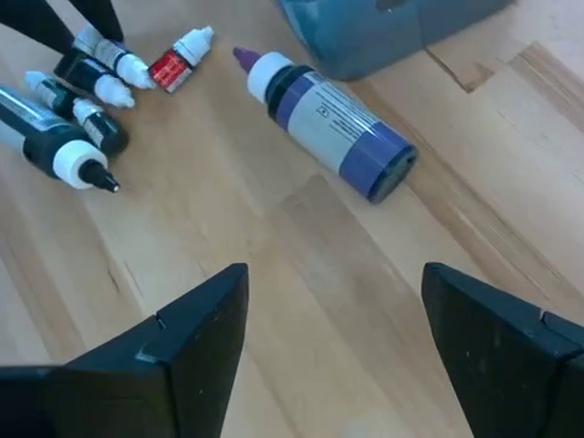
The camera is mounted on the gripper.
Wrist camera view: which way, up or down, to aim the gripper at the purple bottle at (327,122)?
up

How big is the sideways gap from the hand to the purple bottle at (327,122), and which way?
left: 0.1 cm

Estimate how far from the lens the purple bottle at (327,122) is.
19.2 cm

